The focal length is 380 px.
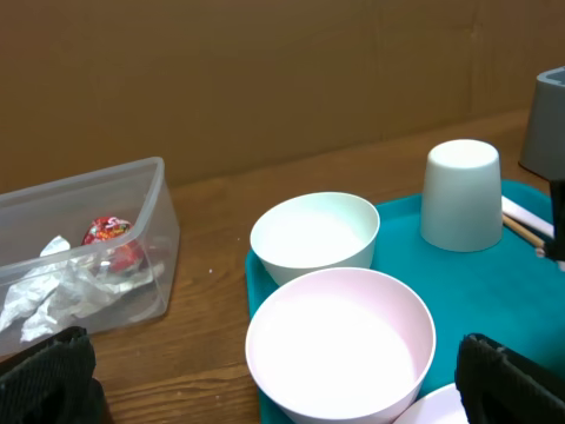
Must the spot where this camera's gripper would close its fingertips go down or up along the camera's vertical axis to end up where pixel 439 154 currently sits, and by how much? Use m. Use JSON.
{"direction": "up", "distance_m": 0.084}

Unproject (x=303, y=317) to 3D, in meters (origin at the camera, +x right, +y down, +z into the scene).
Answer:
(0.016, 0.080, 0.291)

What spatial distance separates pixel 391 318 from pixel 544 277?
138mm

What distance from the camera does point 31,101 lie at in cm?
54.3

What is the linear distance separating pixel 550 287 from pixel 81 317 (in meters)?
0.397

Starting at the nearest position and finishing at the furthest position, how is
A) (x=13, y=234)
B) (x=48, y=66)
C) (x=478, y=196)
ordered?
(x=478, y=196) < (x=13, y=234) < (x=48, y=66)

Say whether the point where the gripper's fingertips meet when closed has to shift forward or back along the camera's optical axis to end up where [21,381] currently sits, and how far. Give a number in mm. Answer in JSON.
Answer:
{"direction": "back", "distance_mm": 27}

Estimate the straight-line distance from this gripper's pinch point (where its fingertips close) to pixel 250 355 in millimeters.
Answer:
157

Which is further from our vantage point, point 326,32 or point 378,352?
point 326,32

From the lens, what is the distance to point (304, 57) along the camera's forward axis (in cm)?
54.4

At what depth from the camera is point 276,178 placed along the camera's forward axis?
57.5 centimetres

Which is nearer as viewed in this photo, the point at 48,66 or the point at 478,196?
the point at 478,196

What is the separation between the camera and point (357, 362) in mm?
267

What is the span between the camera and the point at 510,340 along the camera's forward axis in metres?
0.266

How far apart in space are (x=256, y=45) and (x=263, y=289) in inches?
13.80

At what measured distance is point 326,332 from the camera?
0.290 m

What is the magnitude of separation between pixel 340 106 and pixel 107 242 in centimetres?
40.6

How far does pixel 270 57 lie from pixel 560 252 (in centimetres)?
44.7

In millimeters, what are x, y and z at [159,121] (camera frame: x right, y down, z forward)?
(-184, -135, 570)

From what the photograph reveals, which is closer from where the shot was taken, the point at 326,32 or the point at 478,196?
the point at 478,196

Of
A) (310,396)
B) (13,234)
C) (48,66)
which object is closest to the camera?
(310,396)

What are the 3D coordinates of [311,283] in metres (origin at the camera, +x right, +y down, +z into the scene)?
(0.022, 0.054, 0.291)

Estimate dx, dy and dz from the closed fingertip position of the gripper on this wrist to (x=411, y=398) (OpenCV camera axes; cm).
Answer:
(7.4, 6.9, 11.6)

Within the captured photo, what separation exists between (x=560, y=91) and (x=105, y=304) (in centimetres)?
48.9

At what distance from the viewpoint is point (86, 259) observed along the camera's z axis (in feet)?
1.010

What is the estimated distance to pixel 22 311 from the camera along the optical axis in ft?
1.088

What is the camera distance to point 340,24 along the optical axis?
0.527 m
